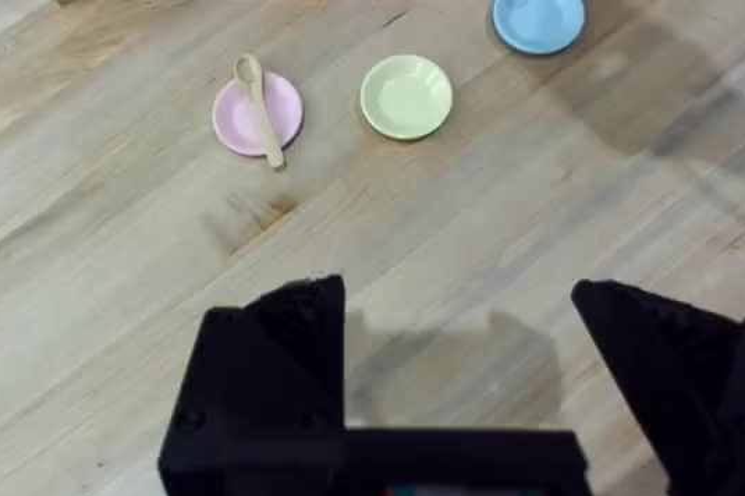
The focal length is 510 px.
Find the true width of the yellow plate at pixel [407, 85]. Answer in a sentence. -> The true width of the yellow plate at pixel [407, 85] is 0.078 metres.
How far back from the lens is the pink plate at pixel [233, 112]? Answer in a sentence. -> Measured from the camera, the pink plate at pixel [233, 112] is 0.451 metres away.
